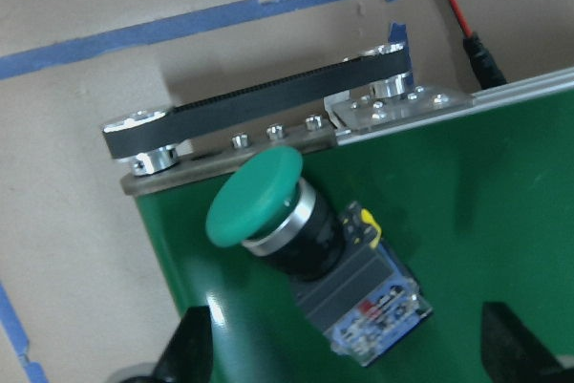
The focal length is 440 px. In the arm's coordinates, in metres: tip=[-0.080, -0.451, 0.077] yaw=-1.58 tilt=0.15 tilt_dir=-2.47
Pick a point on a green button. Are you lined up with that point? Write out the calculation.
Green button: at (258, 197)
Going straight down, the gripper lands at: (342, 314)
Error right in the image ≈ -0.027 m
Error up in the image ≈ 0.050 m
Image right, in the arm's axes = (cos(yaw), sin(yaw)) = (cos(-1.58), sin(-1.58)) = (-0.009, -1.000)
Image up, in the arm's axes = (-sin(yaw), cos(yaw)) = (1.000, -0.009)
Move = error right * image right + error up * image up = -0.027 * (-0.009, -1.000) + 0.050 * (1.000, -0.009) = (0.050, 0.027) m
Goal = tip + move = (-0.080, -0.451) + (0.050, 0.027) = (-0.030, -0.424) m
Distance to move = sqrt(0.050^2 + 0.027^2) = 0.057 m
Lined up (within 0.02 m)? 0.057 >= 0.02, so no
